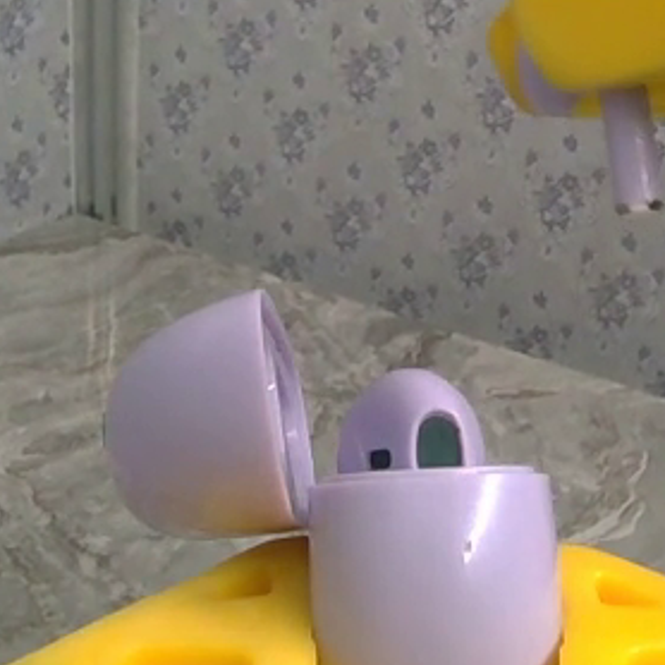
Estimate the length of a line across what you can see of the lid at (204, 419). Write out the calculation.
Real size ≈ 2.0 cm
Endpoints: (191, 315), (219, 535)
Apparent size = √((219 − 191)² + (535 − 315)²) = 222 px
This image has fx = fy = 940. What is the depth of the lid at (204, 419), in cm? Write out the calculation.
Depth = focal length × real size / apparent size = 940 × 2.0 / 222 = 8.5 cm
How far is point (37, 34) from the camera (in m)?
0.78
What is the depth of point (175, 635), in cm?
6.7
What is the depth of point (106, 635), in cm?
6.6
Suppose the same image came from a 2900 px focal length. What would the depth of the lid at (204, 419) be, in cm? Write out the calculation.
Depth = focal length × real size / apparent size = 2900 × 2.0 / 222 = 26.1 cm
